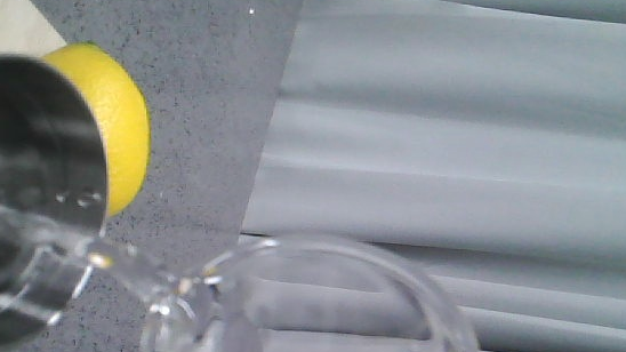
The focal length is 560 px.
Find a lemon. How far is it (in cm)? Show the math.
Pixel: (117, 103)
Edges: (79, 44), (140, 188)
Span in the image = √((140 - 79)² + (188 - 44)²) = 156 px
True span ≈ 7.1 cm
Distance = focal length × true span / span in the image = 560 × 7.1 / 156 = 25.5 cm
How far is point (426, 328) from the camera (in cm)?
15.3
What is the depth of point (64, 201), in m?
0.11
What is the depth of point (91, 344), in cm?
39.8
